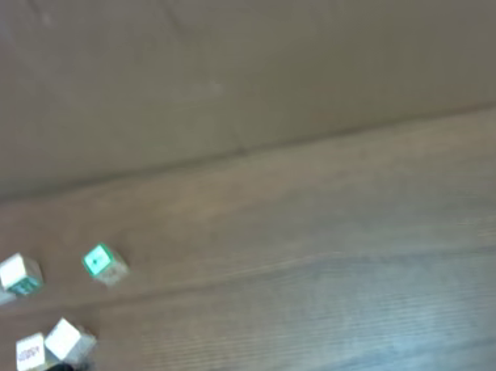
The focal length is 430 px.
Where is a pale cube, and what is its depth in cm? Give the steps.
Pixel: (19, 269)
Opposite edges: (12, 257), (29, 293)
Size in the image = sqrt((29 - 12)^2 + (293 - 257)^2) = 40 px
Real size ≈ 4.5 cm
Depth = focal length * real size / size in the image = 430 * 4.5 / 40 = 48.4 cm
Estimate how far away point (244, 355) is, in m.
0.42
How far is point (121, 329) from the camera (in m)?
0.46
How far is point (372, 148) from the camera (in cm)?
48.9
